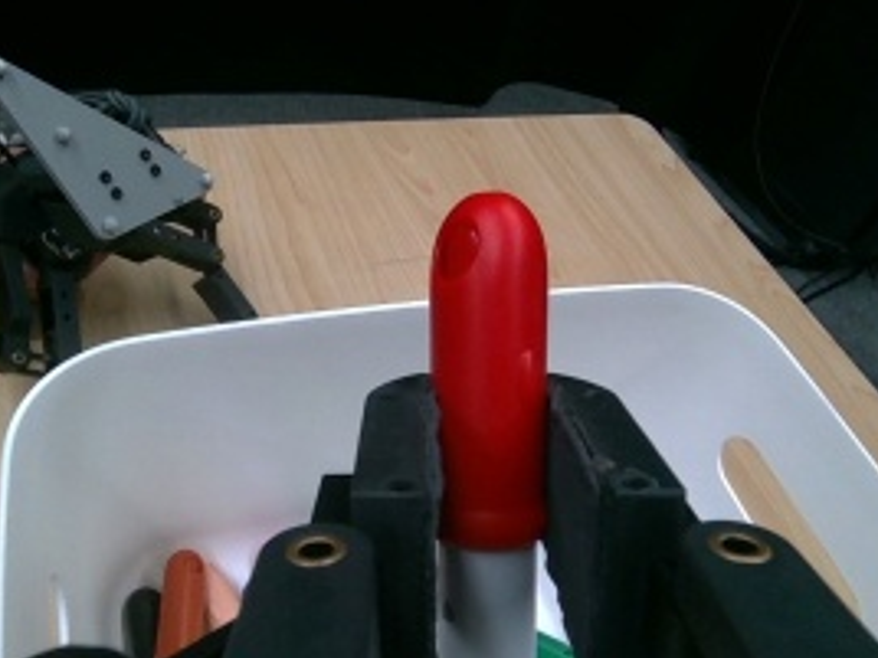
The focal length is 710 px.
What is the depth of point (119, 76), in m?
1.23
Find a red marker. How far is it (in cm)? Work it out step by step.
Position in the image: (489, 279)
Edges: (488, 194), (488, 548)
Apparent span = 548 − 194 = 354 px
Real span ≈ 4.7 cm
Distance = focal length × real span / apparent span = 710 × 4.7 / 354 = 9.4 cm
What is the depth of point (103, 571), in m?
0.26
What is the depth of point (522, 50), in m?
1.44
